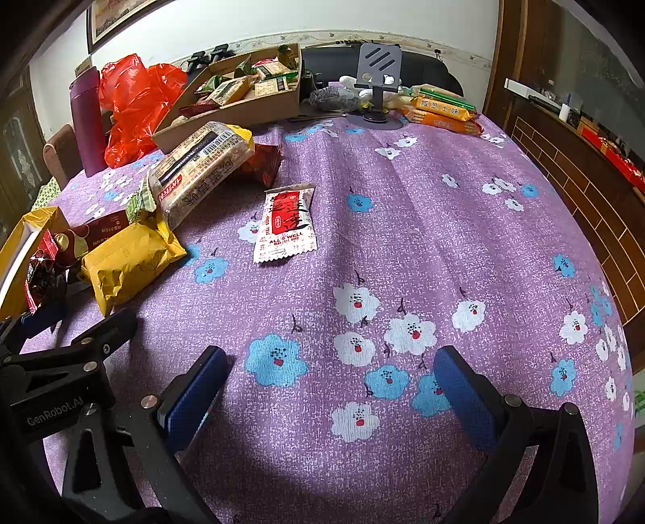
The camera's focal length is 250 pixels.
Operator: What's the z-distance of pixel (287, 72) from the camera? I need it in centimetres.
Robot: The depth is 28.9 cm.
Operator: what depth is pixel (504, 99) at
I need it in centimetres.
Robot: About 83.6 cm from the camera.
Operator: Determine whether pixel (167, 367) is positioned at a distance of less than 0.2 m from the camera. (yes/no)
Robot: yes
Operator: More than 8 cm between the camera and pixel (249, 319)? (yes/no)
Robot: yes
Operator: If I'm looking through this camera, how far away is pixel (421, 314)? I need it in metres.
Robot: Roughly 0.124 m.
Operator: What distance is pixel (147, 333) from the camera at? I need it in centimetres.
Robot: 11.7 cm.
